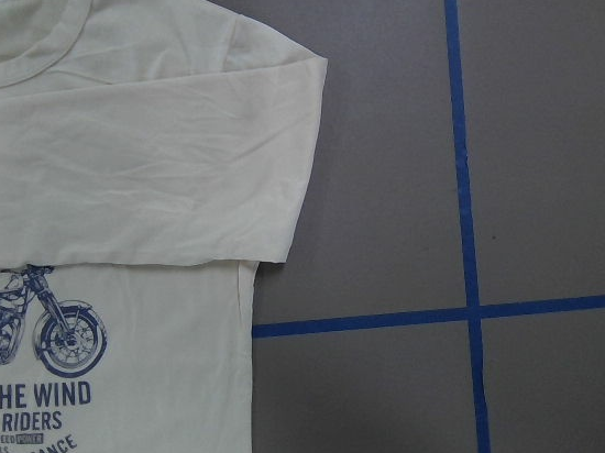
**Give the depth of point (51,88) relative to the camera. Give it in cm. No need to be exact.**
Approx. 38 cm

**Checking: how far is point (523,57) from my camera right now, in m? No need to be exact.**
Approx. 0.40 m

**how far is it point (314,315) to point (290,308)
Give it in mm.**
Approx. 18 mm

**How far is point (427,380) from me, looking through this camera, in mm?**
Approx. 388 mm

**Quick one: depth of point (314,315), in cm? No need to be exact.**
Approx. 39 cm

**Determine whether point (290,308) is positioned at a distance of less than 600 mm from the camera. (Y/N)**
Y

